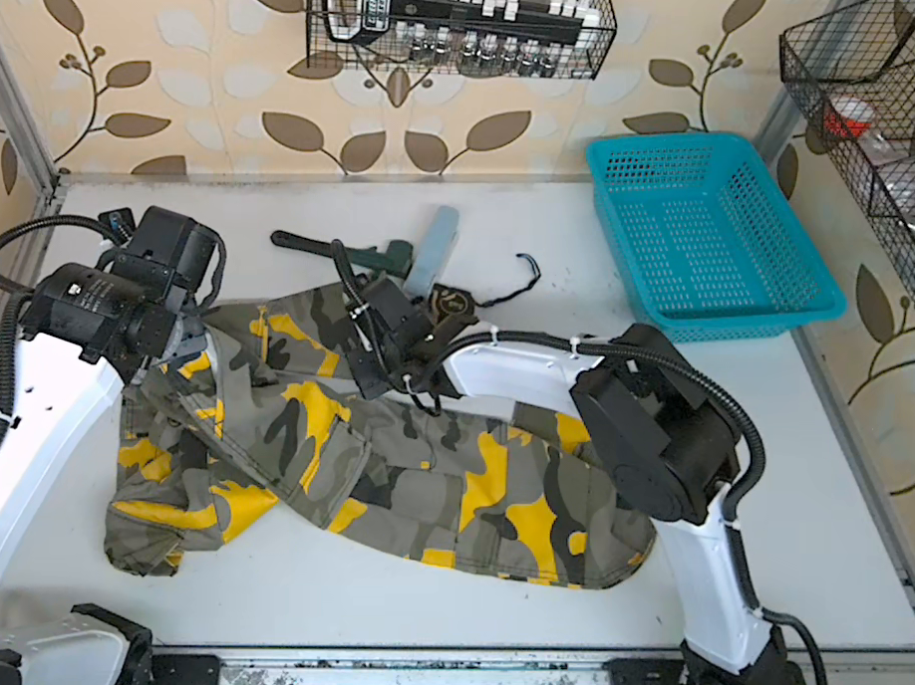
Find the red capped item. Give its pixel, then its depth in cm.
(851, 116), 82.1 cm
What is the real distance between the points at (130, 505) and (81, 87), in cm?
64.0
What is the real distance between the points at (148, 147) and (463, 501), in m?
0.749
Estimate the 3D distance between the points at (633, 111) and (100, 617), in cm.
100.7
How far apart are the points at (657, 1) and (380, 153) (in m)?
0.473
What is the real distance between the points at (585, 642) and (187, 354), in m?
0.532
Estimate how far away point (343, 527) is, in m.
0.850
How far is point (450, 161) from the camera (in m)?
1.245
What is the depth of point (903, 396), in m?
0.928
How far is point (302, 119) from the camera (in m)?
1.173
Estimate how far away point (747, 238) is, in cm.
112.7
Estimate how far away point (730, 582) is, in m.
0.601
